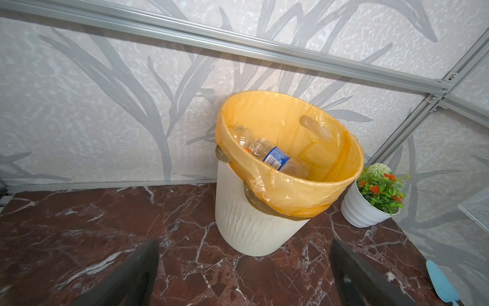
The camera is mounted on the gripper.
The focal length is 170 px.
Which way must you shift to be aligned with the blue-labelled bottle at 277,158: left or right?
right
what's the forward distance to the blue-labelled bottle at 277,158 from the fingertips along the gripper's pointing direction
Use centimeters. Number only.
26.3
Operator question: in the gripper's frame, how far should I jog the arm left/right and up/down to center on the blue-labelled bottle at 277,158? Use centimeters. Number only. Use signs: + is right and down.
(7.8, 9.1)
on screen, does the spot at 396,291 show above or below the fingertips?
below
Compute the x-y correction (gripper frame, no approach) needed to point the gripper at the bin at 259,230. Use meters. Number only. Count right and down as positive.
(0.033, 0.182)
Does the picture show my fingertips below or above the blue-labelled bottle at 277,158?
below
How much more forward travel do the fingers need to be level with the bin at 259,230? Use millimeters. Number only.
168
